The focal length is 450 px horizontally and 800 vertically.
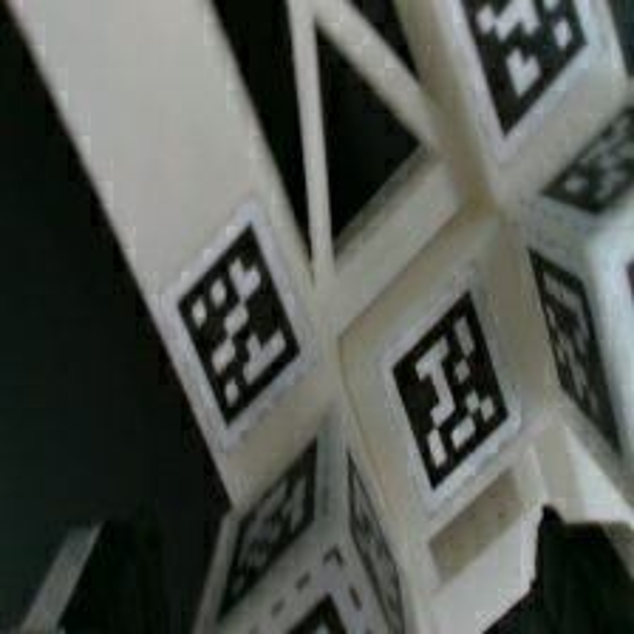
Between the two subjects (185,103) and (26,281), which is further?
(26,281)

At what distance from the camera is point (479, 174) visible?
101 millimetres

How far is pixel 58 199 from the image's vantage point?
0.626 feet

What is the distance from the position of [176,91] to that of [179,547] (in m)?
0.154

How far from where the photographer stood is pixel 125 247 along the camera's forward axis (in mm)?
98

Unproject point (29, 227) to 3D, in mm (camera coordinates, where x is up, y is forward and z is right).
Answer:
(20, 192, -125)

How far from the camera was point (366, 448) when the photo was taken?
106 millimetres

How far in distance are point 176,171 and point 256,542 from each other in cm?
4.7

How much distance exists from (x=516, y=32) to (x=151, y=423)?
0.569 ft

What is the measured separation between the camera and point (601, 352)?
7.4cm

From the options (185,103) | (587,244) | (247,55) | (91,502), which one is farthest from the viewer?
(91,502)

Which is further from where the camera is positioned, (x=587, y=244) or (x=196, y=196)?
(x=196, y=196)

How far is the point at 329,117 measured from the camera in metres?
0.186

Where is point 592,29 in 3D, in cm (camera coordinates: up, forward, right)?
(3.3, 9.3, 5.7)

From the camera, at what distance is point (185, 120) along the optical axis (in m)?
0.094

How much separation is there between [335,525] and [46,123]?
0.577 feet

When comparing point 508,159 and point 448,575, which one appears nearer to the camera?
point 508,159

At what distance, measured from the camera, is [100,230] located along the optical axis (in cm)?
19.3

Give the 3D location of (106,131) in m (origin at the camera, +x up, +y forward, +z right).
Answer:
(0.021, 0.094, -0.045)

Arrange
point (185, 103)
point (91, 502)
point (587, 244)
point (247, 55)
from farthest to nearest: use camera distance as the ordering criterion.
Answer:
1. point (91, 502)
2. point (247, 55)
3. point (185, 103)
4. point (587, 244)

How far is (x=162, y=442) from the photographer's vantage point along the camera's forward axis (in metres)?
0.206

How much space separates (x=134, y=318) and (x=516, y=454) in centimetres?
15.9
